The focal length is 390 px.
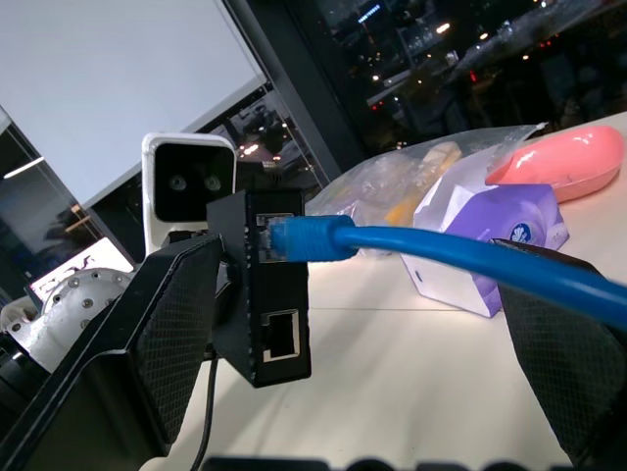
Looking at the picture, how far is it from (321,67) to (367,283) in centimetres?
66.6

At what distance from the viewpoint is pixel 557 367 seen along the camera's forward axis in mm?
73

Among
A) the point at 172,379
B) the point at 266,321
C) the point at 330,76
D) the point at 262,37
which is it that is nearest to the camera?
the point at 172,379

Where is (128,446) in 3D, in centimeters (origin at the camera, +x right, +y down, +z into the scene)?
(-3.0, 3.5, 6.3)

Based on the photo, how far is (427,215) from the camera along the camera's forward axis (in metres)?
0.361

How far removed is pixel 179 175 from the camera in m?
0.189

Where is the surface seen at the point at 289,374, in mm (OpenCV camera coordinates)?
(-6, 41, 113)

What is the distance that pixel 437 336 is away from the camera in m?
0.340

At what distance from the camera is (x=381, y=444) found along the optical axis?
27.2 cm

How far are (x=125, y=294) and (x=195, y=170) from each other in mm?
133

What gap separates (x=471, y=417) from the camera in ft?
0.823

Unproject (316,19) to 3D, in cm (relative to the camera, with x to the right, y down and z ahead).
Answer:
(1.9, -53.5, 95.1)

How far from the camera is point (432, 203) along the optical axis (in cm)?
36.1

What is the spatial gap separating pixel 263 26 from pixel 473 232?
68.9cm

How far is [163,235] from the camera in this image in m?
0.194

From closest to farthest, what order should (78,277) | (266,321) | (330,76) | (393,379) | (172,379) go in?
(172,379) → (266,321) → (78,277) → (393,379) → (330,76)

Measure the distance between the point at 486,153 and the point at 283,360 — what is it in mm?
399

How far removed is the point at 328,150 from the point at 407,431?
2.886 ft

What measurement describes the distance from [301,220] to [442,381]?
0.811ft

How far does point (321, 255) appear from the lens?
9.4 centimetres

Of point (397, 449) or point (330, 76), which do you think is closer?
point (397, 449)

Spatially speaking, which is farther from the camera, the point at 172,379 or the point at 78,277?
the point at 78,277

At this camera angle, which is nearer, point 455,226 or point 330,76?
point 455,226
